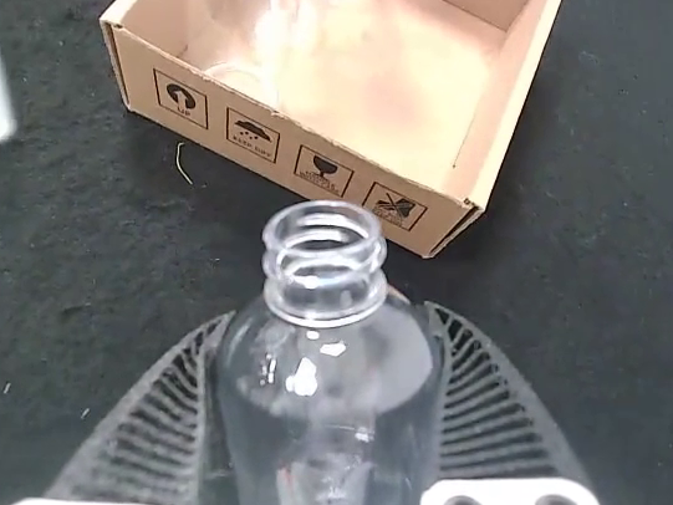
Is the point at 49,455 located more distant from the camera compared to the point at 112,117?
No
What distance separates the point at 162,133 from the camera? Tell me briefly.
The camera is 0.252 m from the point at 162,133.
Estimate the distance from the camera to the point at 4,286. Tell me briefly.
The point at 4,286 sits about 0.212 m away.
